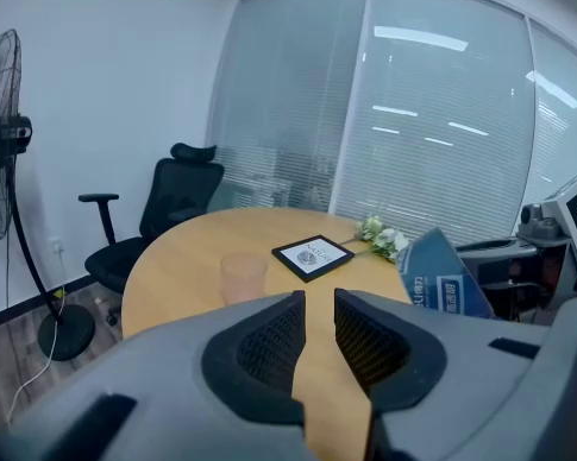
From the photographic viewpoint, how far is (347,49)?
65.8 centimetres

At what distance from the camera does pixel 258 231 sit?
0.648m

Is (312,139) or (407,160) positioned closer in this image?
(407,160)

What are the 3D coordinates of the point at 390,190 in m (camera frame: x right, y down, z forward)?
(0.522, -0.195, 0.812)

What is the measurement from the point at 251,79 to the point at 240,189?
2.553ft

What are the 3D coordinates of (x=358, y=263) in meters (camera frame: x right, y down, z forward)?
(0.213, 0.105, 0.528)

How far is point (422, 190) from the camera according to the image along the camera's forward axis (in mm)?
738

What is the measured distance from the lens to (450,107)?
1.773ft

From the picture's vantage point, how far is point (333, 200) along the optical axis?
95.4cm

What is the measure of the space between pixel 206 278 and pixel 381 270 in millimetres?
470

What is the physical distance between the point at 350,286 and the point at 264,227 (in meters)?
0.384

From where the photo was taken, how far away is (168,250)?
44.9cm

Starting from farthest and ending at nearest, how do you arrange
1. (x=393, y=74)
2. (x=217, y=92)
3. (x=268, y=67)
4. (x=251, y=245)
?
(x=217, y=92) > (x=268, y=67) > (x=393, y=74) > (x=251, y=245)

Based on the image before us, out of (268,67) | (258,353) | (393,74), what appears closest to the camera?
(258,353)

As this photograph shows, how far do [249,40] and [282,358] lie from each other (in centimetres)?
163.5

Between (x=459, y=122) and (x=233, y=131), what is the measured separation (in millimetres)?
1380

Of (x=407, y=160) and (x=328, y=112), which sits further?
(x=328, y=112)

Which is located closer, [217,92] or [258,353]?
[258,353]

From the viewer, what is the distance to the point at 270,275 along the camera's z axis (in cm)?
43.6

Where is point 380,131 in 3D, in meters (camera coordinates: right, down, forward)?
(0.457, -0.495, 0.743)

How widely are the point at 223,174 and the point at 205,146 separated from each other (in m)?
0.419

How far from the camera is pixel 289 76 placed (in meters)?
0.852

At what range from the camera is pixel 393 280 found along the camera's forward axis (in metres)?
0.455
